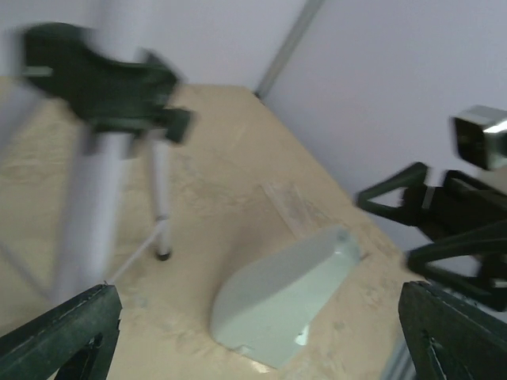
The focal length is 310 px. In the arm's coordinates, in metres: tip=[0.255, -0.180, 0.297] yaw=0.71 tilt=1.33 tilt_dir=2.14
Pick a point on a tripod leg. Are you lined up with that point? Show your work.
Tripod leg: at (157, 146)
Spot straight below the gripper: below the picture
Offset right in the picture ≈ -0.047 m
Offset up in the picture ≈ 0.110 m
Picture right, in the arm's axes = (cos(yaw), sin(yaw)) = (cos(0.71), sin(0.71)) = (0.758, 0.652)
Picture up, in the arm's axes = (-sin(yaw), cos(yaw)) = (-0.652, 0.758)
Move = offset right × picture right + offset up × picture up = -0.047 × (0.758, 0.652) + 0.110 × (-0.652, 0.758) = (-0.107, 0.053) m
New position = tip + move = (0.255, -0.180) + (-0.107, 0.053) = (0.148, -0.127) m
Length of the move = √((-0.107)² + 0.053²) = 0.119 m
Lined up (within 0.02 m)? 0.119 ≥ 0.02, so no
